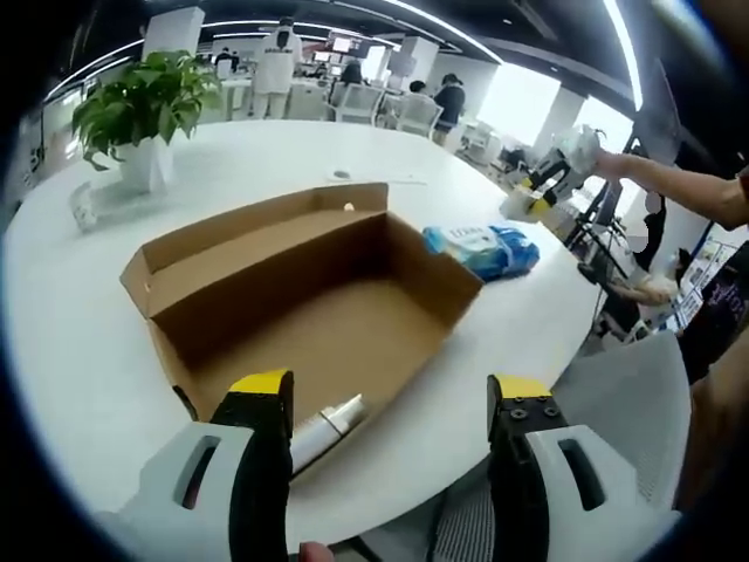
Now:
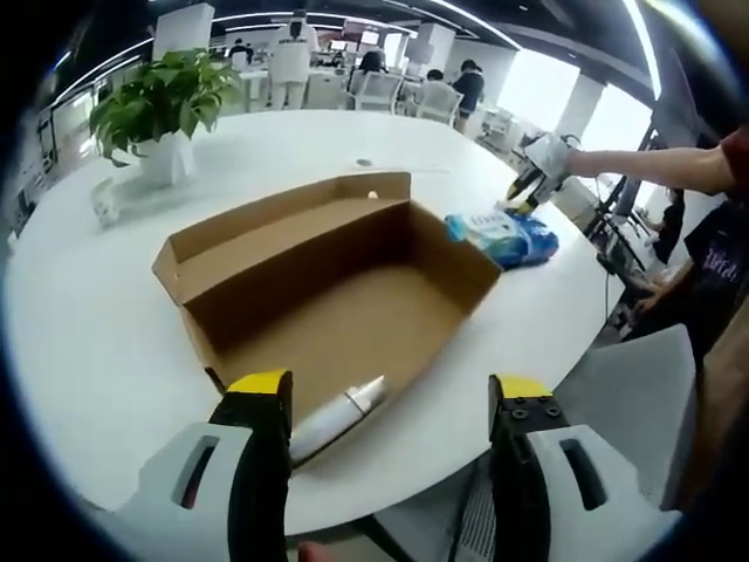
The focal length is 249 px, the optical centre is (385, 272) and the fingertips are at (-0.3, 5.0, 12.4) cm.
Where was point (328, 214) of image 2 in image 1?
[303, 226]
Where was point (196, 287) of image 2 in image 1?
[165, 299]
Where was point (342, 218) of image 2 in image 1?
[317, 230]
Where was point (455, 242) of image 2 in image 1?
[434, 255]
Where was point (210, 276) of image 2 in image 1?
[180, 289]
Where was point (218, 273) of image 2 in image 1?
[188, 285]
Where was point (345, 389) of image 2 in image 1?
[321, 409]
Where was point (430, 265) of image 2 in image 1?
[409, 278]
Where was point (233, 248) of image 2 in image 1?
[205, 260]
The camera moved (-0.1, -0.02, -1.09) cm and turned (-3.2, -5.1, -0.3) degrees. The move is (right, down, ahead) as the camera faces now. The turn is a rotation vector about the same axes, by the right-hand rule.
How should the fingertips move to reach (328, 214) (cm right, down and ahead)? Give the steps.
In image 1: (303, 226)
Lens distortion: small
Without the rotation = (303, 226) rotated by (3.2, 5.1, 0.3) degrees = (326, 212)
Disparity in x = 326 - 328 = -2 px, too small to triangulate
Depth by eye ≈ 31.4 cm
Right of the camera ≈ -7.5 cm
Down from the camera ≈ -7.5 cm
Offset = (right, down, depth) - fingertips = (-7.5, -7.5, 31.4) - (-0.3, 5.0, 12.4) = (-7.2, -12.5, 19.0) cm
Would closing now pinch that exact spot? no
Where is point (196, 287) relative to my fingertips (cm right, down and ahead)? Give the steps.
In image 1: (165, 299)
Lens distortion: too large to triangulate
Depth by eye ≈ 17.4 cm
Right of the camera ≈ -16.9 cm
Down from the camera ≈ 1.4 cm
Offset = (right, down, depth) - fingertips = (-16.9, 1.4, 17.4) - (-0.3, 5.0, 12.4) = (-16.6, -3.6, 5.0) cm
Would closing now pinch that exact spot? no
